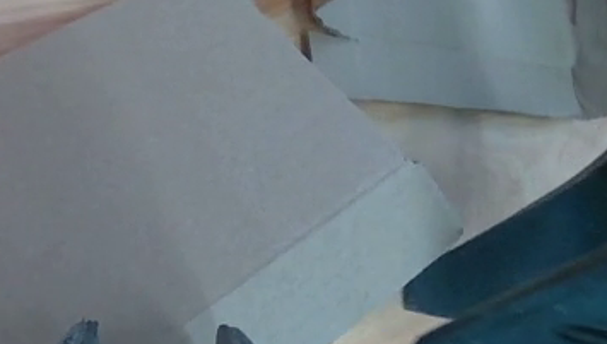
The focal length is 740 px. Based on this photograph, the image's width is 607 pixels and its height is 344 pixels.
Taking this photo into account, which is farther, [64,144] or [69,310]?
[64,144]

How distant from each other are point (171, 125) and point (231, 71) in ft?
0.080

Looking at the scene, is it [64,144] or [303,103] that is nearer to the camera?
[64,144]

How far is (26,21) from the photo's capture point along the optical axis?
209 millimetres

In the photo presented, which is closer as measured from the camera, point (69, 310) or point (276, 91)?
point (69, 310)

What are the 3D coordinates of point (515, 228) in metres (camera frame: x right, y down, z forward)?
(0.068, 0.019, 0.258)

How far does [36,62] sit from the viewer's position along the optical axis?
182 millimetres

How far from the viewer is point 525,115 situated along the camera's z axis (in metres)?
0.339

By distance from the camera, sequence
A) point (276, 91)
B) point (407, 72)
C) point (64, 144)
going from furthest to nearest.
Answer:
1. point (407, 72)
2. point (276, 91)
3. point (64, 144)

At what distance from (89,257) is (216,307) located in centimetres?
3.1

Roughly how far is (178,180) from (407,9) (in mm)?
152

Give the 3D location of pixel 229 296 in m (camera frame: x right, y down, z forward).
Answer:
(-0.017, 0.028, 0.165)

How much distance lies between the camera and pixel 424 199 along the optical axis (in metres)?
0.199

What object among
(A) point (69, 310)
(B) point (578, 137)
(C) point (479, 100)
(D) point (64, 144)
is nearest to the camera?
(A) point (69, 310)

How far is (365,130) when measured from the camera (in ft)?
0.653

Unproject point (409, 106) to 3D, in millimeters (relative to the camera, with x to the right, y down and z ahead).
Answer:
(38, -24, 298)

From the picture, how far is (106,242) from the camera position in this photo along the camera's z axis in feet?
0.535

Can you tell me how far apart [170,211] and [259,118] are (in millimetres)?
36

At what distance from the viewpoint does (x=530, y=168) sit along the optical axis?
13.29 inches

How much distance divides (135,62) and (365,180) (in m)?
0.066

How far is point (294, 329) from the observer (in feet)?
0.564

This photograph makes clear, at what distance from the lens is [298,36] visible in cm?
26.8

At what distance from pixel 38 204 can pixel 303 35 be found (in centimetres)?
13.3
